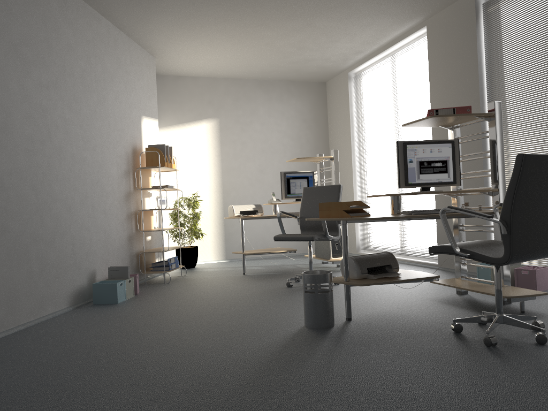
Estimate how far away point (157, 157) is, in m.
5.777
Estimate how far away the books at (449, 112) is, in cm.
384.1
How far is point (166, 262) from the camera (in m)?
5.828
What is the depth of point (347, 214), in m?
3.526
